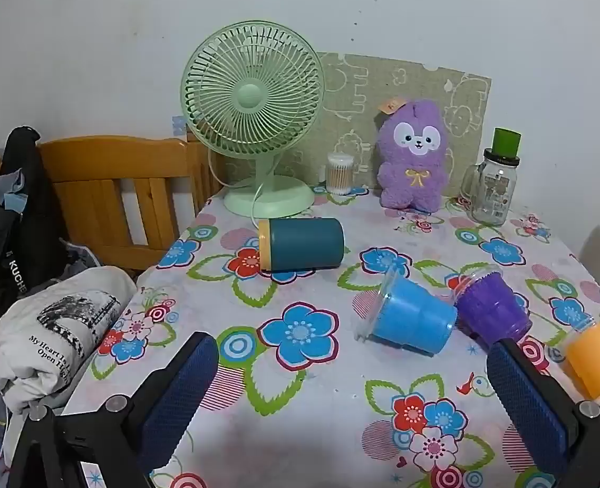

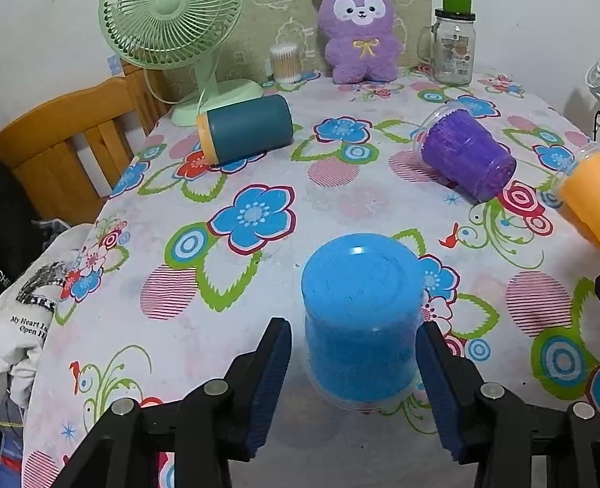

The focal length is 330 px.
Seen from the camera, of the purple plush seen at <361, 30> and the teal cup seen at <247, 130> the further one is the purple plush.
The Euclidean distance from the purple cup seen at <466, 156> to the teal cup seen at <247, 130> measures 23.8 cm.
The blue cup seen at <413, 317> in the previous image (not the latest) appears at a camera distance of 27.9 cm.
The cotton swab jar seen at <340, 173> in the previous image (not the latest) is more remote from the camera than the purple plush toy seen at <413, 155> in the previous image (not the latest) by 8.6 cm.
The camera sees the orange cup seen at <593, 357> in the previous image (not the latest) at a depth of 20.8 cm.
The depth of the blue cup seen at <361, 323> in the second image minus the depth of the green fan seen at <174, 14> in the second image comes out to -21.2 cm.
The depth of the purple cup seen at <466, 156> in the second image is 24.5 cm.
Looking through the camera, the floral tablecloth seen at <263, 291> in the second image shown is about 24.0 cm away.
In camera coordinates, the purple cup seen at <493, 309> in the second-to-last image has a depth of 28.1 cm.
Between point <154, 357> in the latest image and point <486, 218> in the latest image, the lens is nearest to point <154, 357> in the latest image.
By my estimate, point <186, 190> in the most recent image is 35.7 cm from the camera.
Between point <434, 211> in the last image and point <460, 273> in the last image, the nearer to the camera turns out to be point <460, 273> in the last image.
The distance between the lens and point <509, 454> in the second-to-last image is 18.9 cm.
